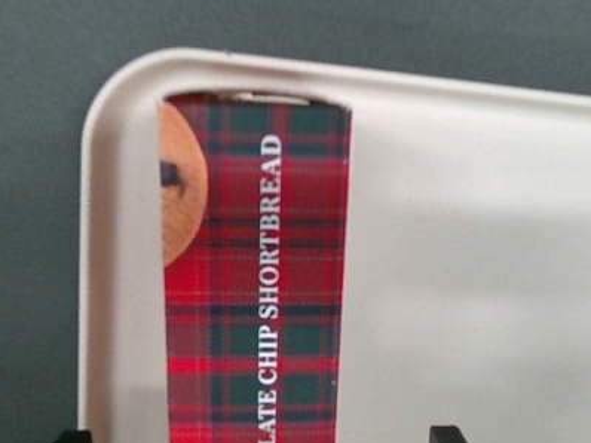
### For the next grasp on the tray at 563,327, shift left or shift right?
Hmm, right.

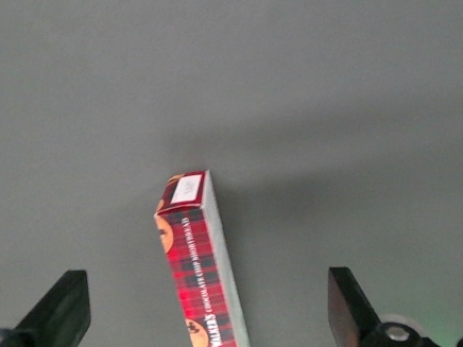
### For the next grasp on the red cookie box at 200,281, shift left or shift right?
Hmm, left.

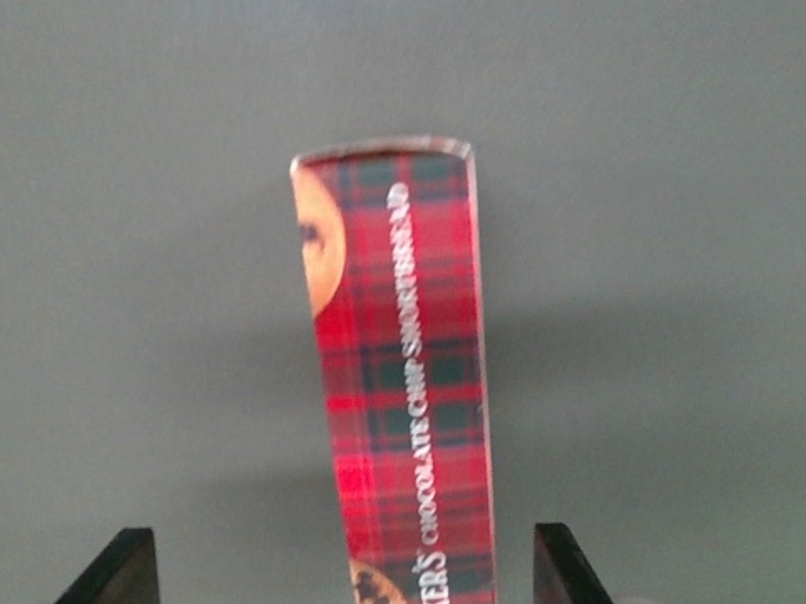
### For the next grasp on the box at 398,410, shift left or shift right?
Hmm, right.

